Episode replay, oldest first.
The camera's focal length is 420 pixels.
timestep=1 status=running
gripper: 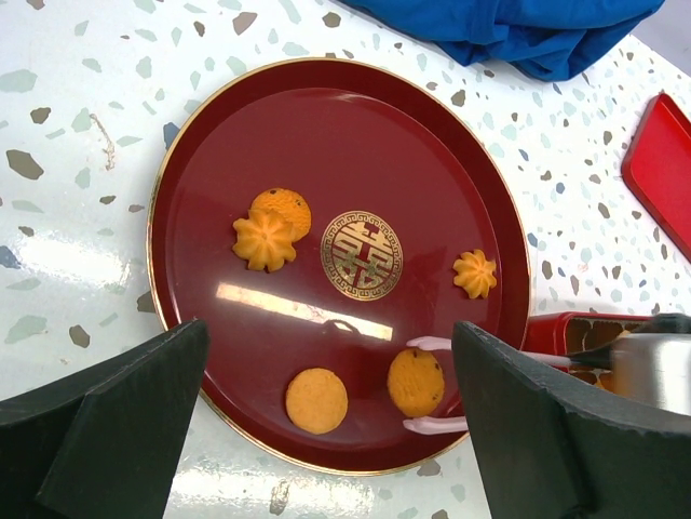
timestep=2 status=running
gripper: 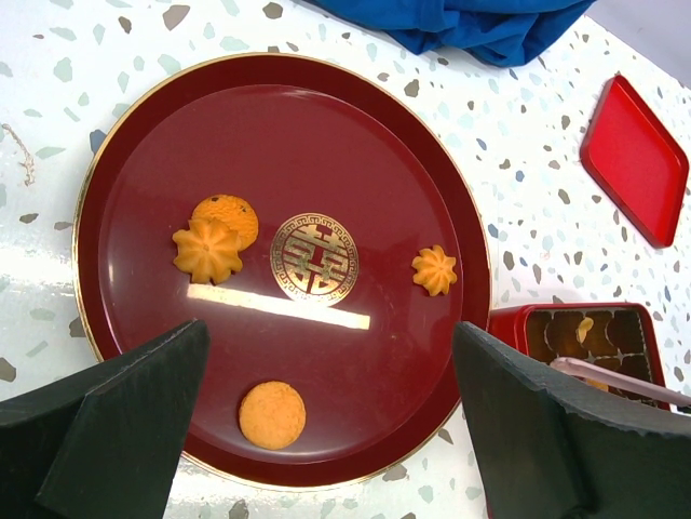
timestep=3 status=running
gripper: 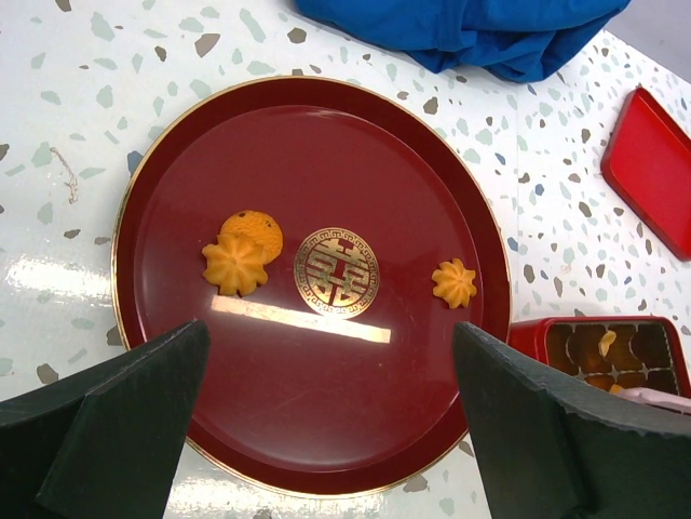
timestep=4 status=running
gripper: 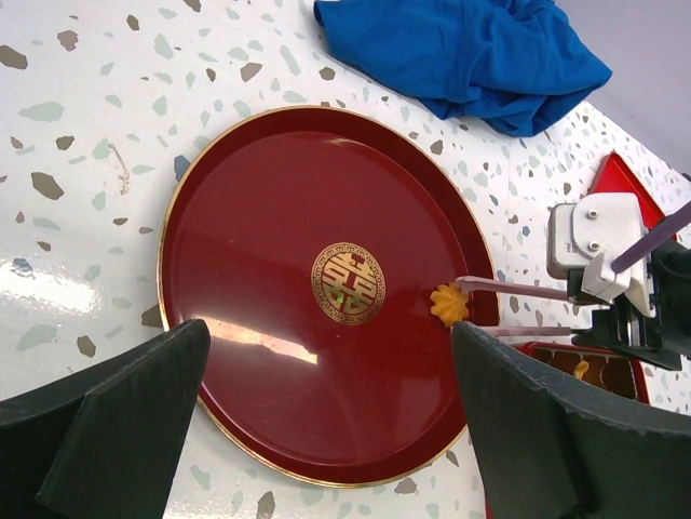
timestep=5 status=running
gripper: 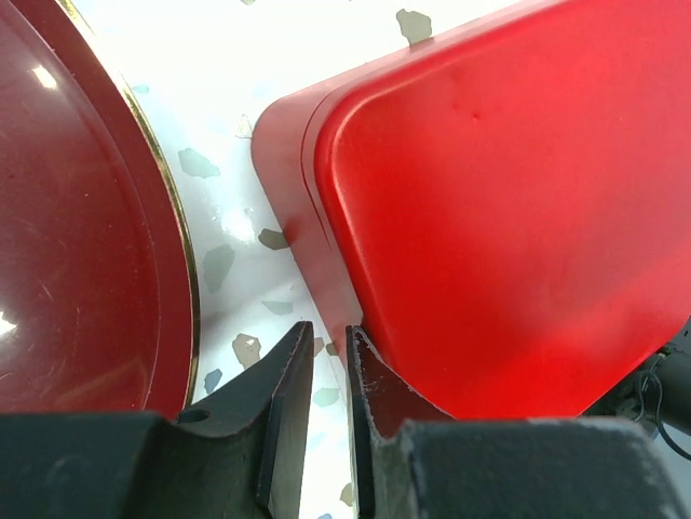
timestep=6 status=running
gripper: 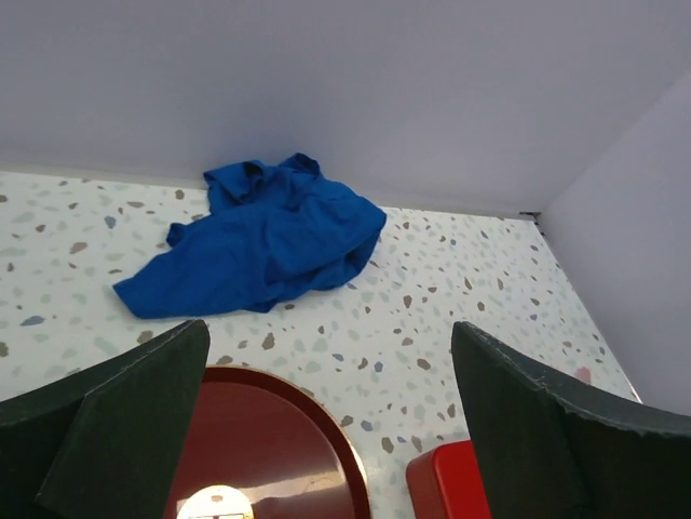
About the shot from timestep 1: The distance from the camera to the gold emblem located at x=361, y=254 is 0.323 metres.
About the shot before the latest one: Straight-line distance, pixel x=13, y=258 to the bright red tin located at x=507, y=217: 0.163 metres.
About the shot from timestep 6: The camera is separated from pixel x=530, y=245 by 0.866 metres.
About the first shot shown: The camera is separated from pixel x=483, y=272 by 0.356 metres.
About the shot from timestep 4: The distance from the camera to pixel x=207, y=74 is 0.344 metres.
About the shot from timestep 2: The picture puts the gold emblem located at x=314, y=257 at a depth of 0.311 metres.
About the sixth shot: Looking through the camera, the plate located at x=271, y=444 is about 0.451 metres away.
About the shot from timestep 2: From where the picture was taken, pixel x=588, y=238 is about 0.480 metres away.
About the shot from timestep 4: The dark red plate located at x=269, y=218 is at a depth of 0.333 metres.
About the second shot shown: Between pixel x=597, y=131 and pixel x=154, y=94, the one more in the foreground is pixel x=154, y=94.
